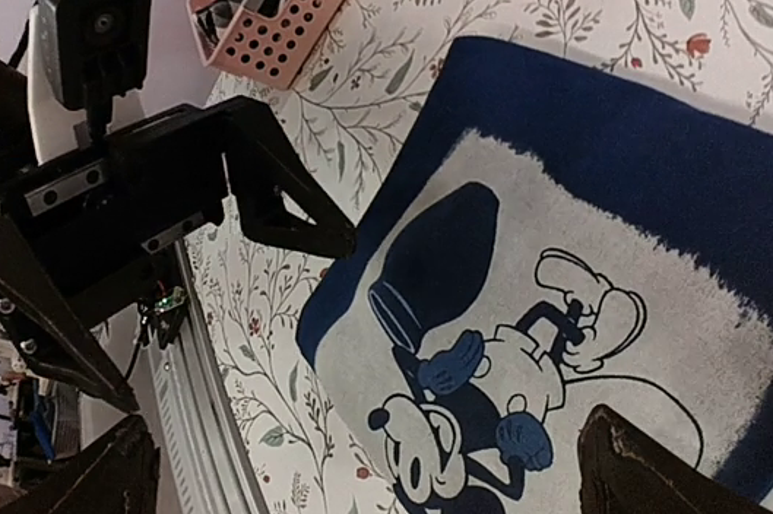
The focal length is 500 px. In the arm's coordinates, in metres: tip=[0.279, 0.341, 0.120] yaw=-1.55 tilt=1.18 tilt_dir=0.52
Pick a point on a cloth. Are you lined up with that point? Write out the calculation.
Cloth: pixel (560, 206)
Going straight down, the gripper lands at: (566, 427)
Gap right in the image ≈ 0.009 m
Gap up in the image ≈ 0.080 m
Image right, in the arm's axes = (cos(yaw), sin(yaw)) = (cos(-1.55), sin(-1.55)) = (0.021, -1.000)
Image up, in the arm's axes = (-sin(yaw), cos(yaw)) = (1.000, 0.021)
Move = gap right × image right + gap up × image up = 0.009 × (0.021, -1.000) + 0.080 × (1.000, 0.021) = (0.080, -0.007) m
New position = tip + move = (0.279, 0.341) + (0.080, -0.007) = (0.359, 0.334) m
Length of the move = √(0.080² + (-0.007)²) = 0.080 m
Lined up (within 0.02 m)? 0.080 ≥ 0.02, so no
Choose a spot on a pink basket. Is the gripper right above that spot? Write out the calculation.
Pink basket: pixel (262, 47)
Going straight down, the gripper lands at: (566, 427)
Gap right in the image ≈ -0.205 m
Gap up in the image ≈ 0.318 m
Image right, in the arm's axes = (cos(yaw), sin(yaw)) = (cos(-1.55), sin(-1.55)) = (0.021, -1.000)
Image up, in the arm's axes = (-sin(yaw), cos(yaw)) = (1.000, 0.021)
Move = gap right × image right + gap up × image up = -0.205 × (0.021, -1.000) + 0.318 × (1.000, 0.021) = (0.314, 0.212) m
New position = tip + move = (0.279, 0.341) + (0.314, 0.212) = (0.593, 0.553) m
Length of the move = √(0.314² + 0.212²) = 0.379 m
Lined up (within 0.02 m)? 0.379 ≥ 0.02, so no
